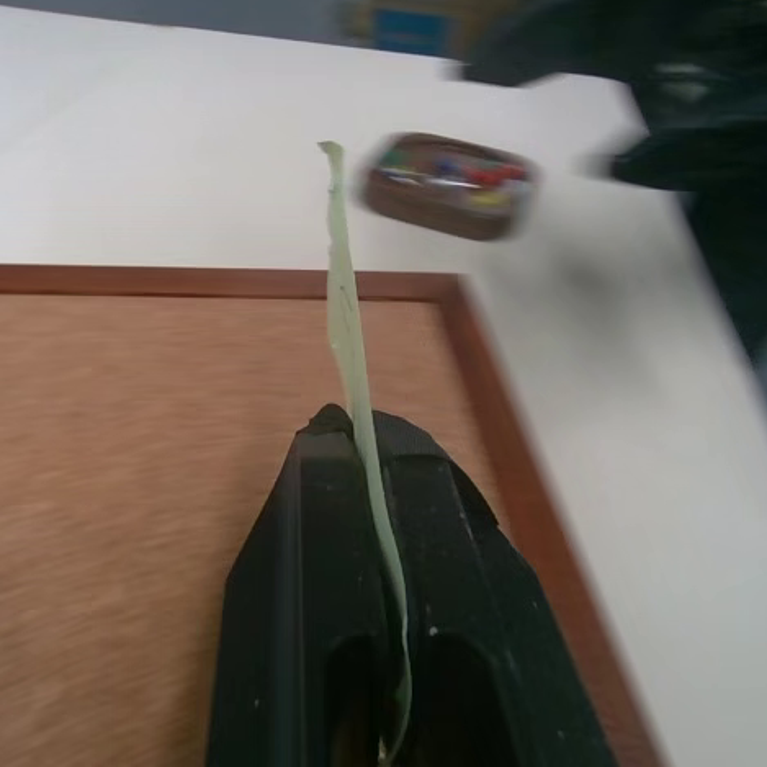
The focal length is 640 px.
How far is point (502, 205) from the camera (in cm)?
33.0
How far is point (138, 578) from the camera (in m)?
0.171
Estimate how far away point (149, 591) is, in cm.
16.8
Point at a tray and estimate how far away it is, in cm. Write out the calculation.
Position in the image: (450, 187)
Edge pixels: (368, 164), (527, 207)
Apparent size = sqrt((527 - 368)**2 + (207 - 164)**2) = 165 px
Actual size ~ 8.7 cm
Depth = focal length * actual size / apparent size = 640 * 8.7 / 165 = 33.7 cm
